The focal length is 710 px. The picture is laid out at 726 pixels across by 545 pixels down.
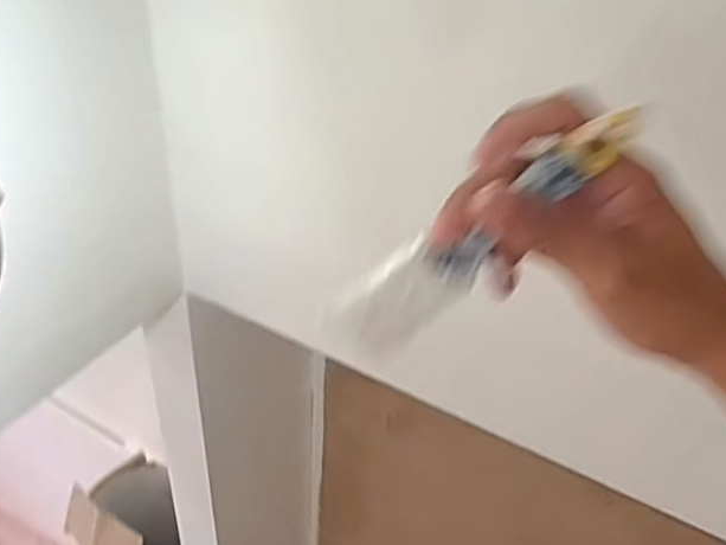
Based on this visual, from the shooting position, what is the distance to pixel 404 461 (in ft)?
4.83

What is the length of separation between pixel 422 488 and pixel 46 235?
1003 millimetres

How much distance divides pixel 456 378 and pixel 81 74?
51.2 centimetres

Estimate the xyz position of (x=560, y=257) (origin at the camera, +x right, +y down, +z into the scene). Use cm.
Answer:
(8.2, -0.6, 30.3)

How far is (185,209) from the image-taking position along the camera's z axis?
88.4 cm

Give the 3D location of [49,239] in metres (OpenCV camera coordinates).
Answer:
(-0.362, -0.038, 0.799)

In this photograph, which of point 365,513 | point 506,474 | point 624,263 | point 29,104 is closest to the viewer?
point 624,263

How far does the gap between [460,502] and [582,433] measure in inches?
32.29

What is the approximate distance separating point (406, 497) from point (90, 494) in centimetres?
76.8

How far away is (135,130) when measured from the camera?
0.80 metres

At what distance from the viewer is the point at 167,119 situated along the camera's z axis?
0.81 m

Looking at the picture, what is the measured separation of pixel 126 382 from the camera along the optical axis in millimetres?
2093

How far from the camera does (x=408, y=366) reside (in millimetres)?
817

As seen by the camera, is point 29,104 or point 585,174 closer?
point 585,174

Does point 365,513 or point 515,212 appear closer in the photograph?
point 515,212

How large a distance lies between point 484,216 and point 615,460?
1.671 feet

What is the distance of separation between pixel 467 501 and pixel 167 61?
1.08 metres

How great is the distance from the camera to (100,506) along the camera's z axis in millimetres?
1691

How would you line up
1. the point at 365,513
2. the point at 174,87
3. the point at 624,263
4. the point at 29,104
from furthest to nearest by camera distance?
the point at 365,513 > the point at 174,87 > the point at 29,104 > the point at 624,263

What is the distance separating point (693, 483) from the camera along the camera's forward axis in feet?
2.30

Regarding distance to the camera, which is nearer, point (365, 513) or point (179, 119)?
point (179, 119)

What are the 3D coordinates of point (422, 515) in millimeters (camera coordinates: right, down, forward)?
(129, 534, 1572)

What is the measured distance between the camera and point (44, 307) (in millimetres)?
860
